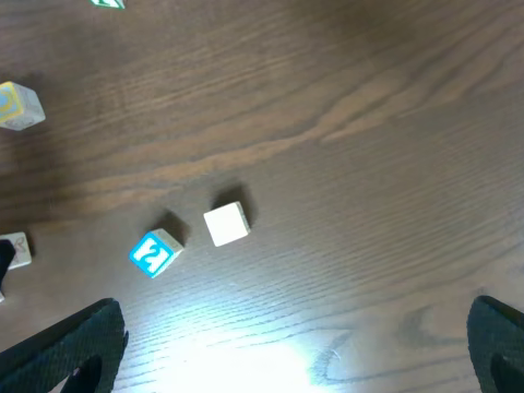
From the wrist cam's point of view, where is the block at (x=11, y=103) relative to the gripper's aim, horizontally and vertically? Tell me briefly.
It needs 240 millimeters to the left and 18 millimeters up.
depth from camera for the block at (x=11, y=103)
Tell me briefly.
Close to 300 millimeters.
